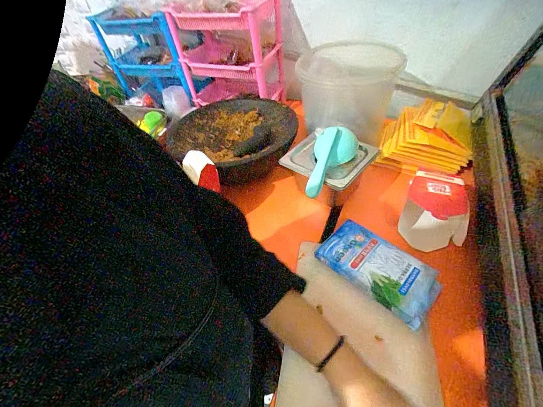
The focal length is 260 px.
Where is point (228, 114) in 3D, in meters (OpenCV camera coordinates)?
(-0.135, -0.285, 0.833)

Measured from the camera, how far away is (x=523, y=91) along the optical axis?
0.676 m

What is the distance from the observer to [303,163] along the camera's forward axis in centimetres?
59.0

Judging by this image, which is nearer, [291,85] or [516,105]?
[516,105]

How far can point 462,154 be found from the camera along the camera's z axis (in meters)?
0.667

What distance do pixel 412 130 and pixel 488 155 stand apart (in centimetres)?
19.4

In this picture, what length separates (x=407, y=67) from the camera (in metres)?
0.873

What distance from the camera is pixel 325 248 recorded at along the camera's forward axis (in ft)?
1.690

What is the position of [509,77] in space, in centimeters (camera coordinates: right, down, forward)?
(58.0, -30.7, 64.7)

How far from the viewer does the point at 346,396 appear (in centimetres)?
23.7

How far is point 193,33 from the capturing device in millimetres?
1009

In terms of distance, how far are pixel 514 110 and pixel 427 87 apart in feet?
0.770

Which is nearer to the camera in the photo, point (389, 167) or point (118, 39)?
point (389, 167)

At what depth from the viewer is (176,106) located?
99.6 centimetres

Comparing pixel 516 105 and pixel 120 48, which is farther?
pixel 120 48

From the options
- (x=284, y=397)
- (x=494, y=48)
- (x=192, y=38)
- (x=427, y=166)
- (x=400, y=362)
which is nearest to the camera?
(x=284, y=397)

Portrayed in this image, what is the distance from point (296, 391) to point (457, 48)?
945 millimetres

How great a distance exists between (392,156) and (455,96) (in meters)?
0.380

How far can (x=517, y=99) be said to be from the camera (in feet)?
2.307

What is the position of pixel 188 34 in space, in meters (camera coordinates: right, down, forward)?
(-0.327, -0.672, 1.034)

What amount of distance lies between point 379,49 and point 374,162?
31.6 centimetres

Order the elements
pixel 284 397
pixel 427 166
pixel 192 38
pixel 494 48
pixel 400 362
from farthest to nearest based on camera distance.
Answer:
pixel 192 38 → pixel 494 48 → pixel 427 166 → pixel 400 362 → pixel 284 397

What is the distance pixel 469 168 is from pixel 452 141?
0.267ft
